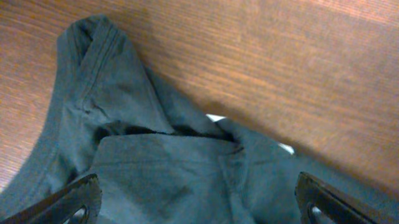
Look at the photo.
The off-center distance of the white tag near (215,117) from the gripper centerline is 1.3 cm to the right.
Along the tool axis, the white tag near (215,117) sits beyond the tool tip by 8.5 cm.
